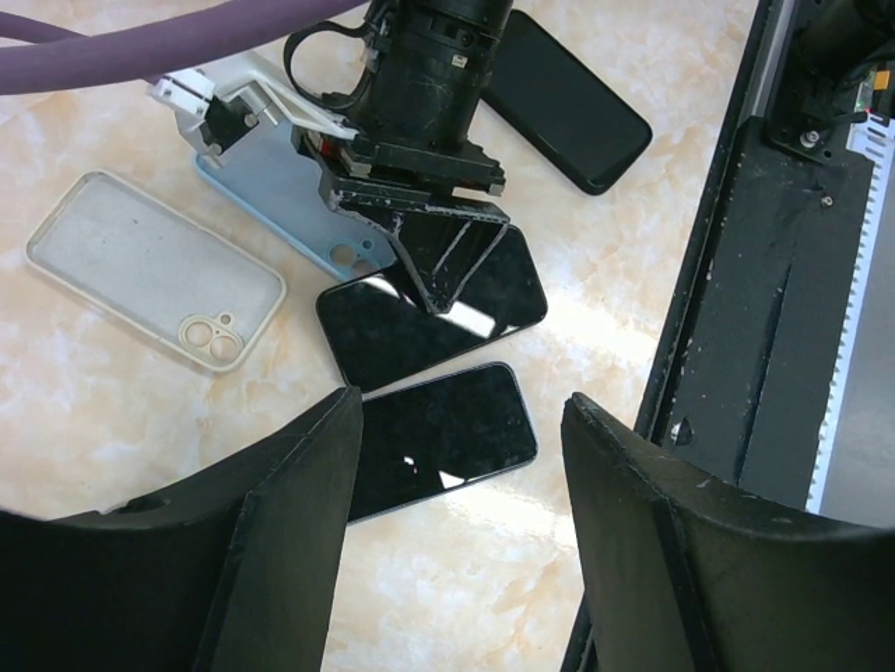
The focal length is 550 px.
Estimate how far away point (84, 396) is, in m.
0.33
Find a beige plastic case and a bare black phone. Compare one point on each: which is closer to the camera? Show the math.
Beige plastic case: at (116, 245), depth ≈ 34.8 cm
Bare black phone: at (541, 90), depth ≈ 41.0 cm
Compare the depths: 34.8 < 41.0
Answer: beige plastic case
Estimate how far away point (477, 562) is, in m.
0.35
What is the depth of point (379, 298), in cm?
36.3
